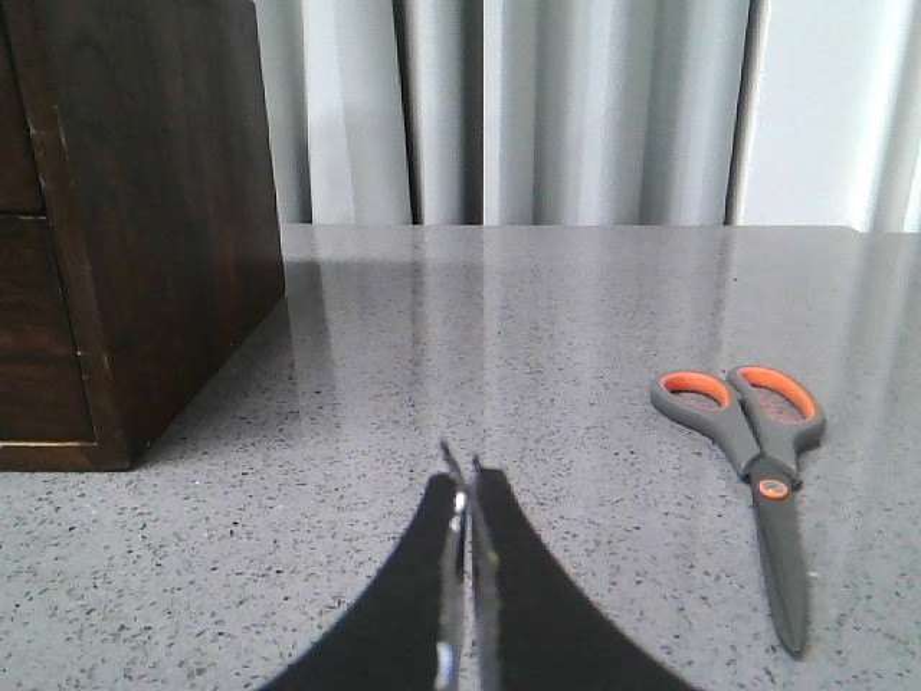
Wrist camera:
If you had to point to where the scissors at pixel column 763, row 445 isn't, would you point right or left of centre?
left
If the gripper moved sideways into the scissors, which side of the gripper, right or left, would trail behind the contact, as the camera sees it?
left
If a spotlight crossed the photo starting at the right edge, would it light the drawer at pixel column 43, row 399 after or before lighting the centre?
after
